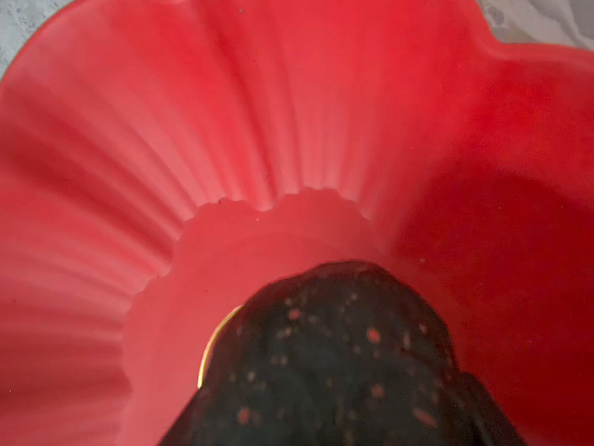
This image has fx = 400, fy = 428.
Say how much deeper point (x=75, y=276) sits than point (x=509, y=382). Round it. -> 5 centimeters, approximately.
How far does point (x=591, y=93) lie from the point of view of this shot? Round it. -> Looks like 7 centimeters.
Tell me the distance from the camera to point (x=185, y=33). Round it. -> Estimated at 12 centimeters.
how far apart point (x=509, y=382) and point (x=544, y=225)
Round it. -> They're about 4 centimeters apart.
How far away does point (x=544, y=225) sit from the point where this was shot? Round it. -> Estimated at 9 centimeters.
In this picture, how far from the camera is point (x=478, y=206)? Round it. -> Depth: 10 centimeters.
